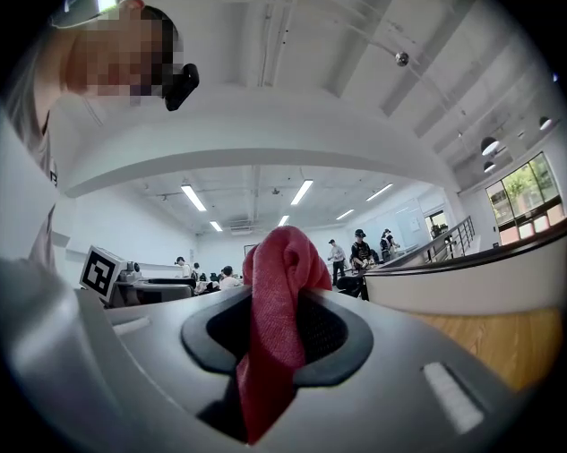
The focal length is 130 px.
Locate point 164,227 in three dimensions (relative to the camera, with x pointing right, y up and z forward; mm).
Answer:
(-3771, -74, 3451)

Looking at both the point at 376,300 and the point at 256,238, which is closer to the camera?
the point at 376,300

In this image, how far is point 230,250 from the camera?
5751 mm

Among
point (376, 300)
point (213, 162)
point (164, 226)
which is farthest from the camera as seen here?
point (164, 226)

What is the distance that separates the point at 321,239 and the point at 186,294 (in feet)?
21.409

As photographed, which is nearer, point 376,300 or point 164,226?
point 376,300

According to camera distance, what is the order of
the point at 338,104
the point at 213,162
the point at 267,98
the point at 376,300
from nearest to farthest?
the point at 376,300 → the point at 213,162 → the point at 267,98 → the point at 338,104

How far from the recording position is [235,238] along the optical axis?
19.488ft

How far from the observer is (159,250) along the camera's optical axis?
3.144m

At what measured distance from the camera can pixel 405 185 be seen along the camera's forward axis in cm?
406.3

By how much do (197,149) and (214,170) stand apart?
2.146 meters

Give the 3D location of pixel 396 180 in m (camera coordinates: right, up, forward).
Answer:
(4.492, 1.793, 4.286)

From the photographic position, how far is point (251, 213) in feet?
17.583

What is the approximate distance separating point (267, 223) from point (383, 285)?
17.840 ft

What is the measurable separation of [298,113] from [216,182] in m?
2.680

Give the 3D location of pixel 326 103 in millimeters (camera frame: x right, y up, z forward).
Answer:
(668, 1880, 1568)

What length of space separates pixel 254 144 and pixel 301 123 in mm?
663

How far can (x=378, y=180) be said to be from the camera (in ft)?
15.291

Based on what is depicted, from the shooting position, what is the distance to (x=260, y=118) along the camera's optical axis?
1.154 m

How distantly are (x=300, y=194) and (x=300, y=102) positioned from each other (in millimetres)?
2205

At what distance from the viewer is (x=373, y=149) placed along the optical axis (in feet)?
4.806

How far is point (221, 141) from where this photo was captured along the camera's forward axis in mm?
977
